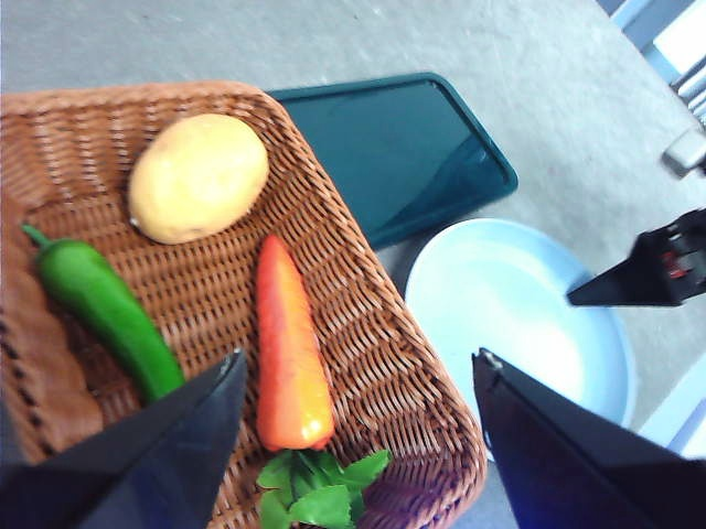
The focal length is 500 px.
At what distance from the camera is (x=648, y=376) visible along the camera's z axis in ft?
1.547

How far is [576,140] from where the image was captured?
2.058 feet

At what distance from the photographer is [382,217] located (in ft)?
1.365

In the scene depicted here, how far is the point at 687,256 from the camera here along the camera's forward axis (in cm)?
41.0

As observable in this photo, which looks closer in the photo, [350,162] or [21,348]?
[21,348]

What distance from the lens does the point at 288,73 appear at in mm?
456

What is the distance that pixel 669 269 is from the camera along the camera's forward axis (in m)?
0.419

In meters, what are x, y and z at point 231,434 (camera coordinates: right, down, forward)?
(-0.027, 0.035, 0.104)

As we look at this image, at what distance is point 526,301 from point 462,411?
0.635 ft

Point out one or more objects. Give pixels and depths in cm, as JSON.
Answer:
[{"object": "potato", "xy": [199, 175], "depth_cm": 27.8}, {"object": "carrot", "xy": [291, 348], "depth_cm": 27.9}, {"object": "dark tray", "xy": [386, 148], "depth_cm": 46.2}, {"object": "green pepper", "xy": [105, 312], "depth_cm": 25.0}]

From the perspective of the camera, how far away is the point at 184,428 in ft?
0.265

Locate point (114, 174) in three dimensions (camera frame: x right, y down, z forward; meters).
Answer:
(-0.155, -0.057, 0.315)

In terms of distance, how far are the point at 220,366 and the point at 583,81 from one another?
0.762m

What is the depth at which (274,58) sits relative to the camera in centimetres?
45.8

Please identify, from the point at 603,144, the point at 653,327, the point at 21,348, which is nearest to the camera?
the point at 21,348

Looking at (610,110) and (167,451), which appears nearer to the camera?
(167,451)

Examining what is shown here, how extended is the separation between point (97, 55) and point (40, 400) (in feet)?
0.926

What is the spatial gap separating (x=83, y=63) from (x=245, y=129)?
0.515 feet
